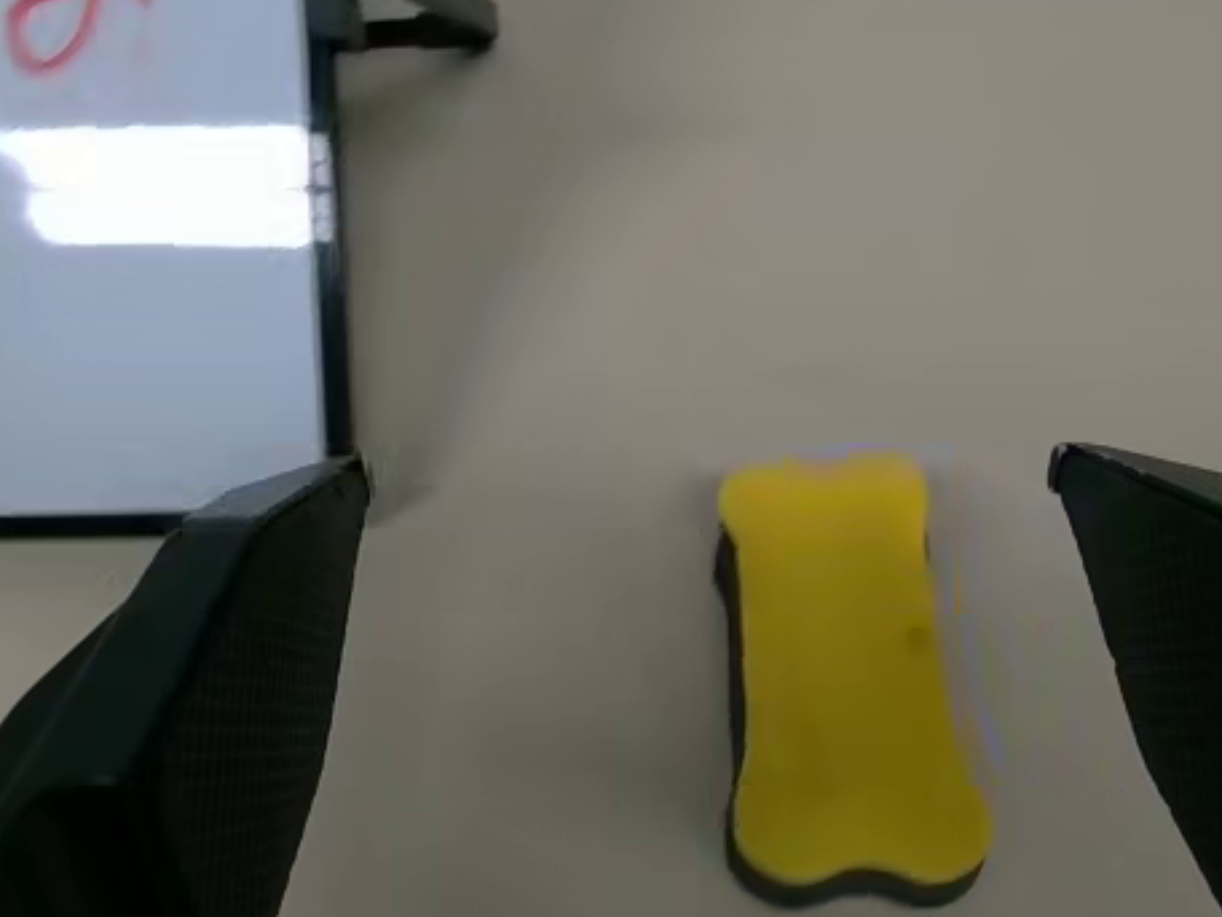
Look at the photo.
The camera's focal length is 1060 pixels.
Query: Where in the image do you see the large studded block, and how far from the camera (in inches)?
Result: I can't tell, because I don't see any large studded block.
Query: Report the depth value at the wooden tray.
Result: I don't see any wooden tray in this image.
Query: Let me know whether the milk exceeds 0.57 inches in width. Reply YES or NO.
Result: No milk in view, so I can't say.
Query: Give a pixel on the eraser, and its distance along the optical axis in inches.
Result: <845, 674>, 7 inches
